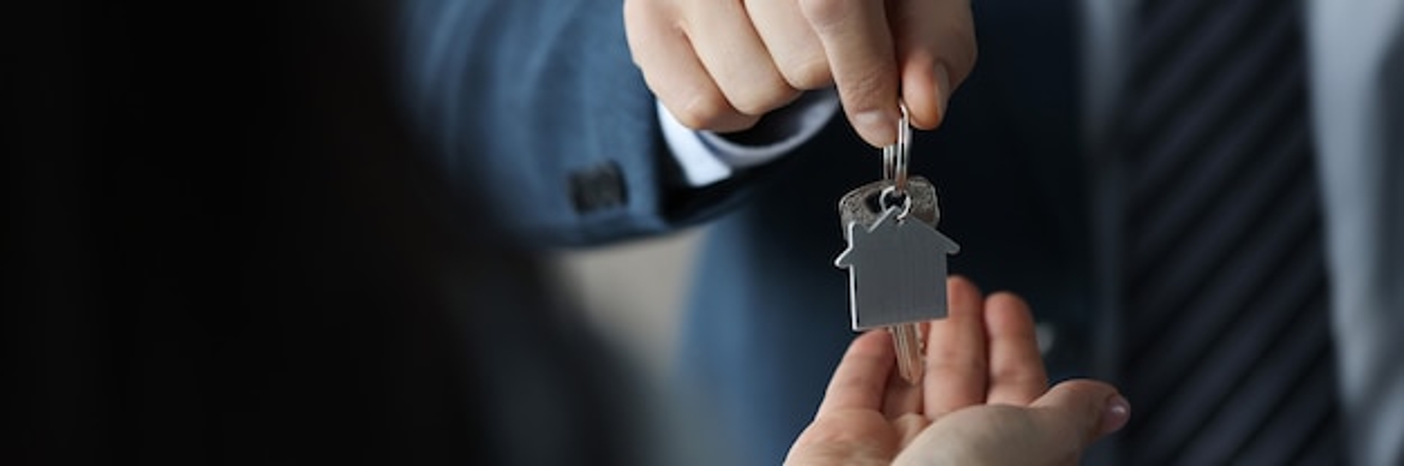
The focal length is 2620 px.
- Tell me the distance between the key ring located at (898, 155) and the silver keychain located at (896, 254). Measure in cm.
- About 2.8 centimetres.
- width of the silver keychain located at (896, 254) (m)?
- Just about 0.035 metres.
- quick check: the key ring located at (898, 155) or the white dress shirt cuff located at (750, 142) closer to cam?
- The key ring is closer to the camera.
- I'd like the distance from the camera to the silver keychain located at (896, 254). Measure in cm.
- Estimated at 74.4 centimetres.
